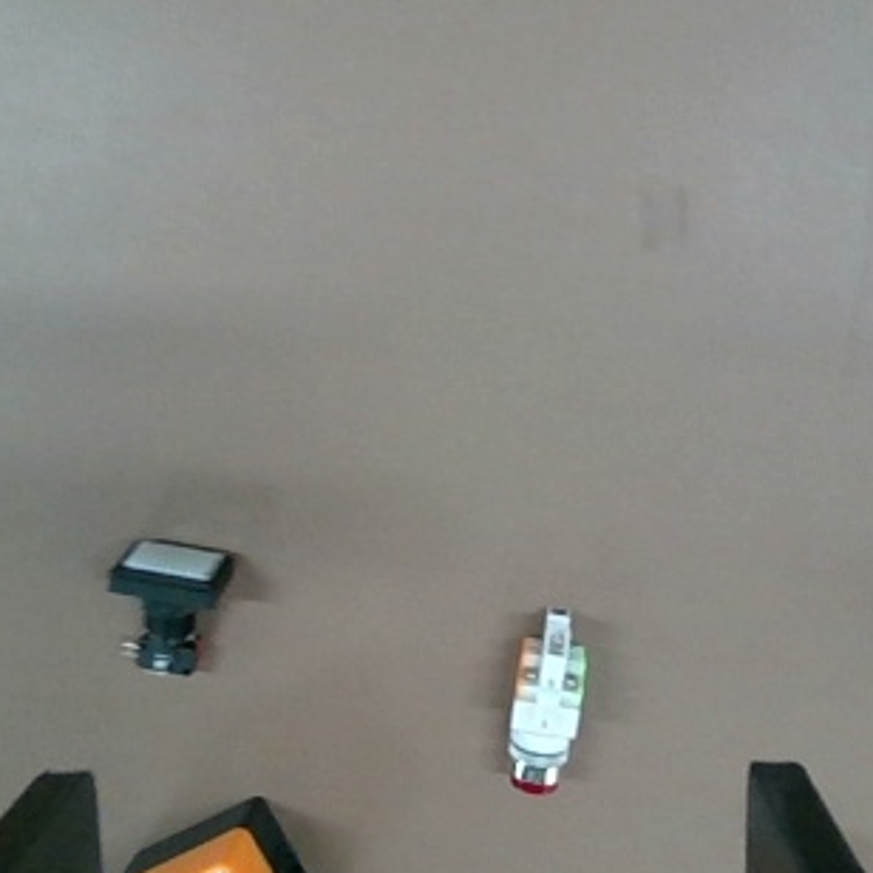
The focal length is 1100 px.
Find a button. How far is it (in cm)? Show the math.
Location: (548, 701)
Edge pixels: (532, 792), (563, 610)
Size in pixels = √((563 - 532)² + (792 - 610)²) = 185 px
True size ≈ 8.5 cm
Depth = focal length · true size / size in pixels = 1100 · 8.5 / 185 = 50.5 cm
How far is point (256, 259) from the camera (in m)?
0.52
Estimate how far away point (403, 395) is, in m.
0.52
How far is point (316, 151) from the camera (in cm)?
50.8
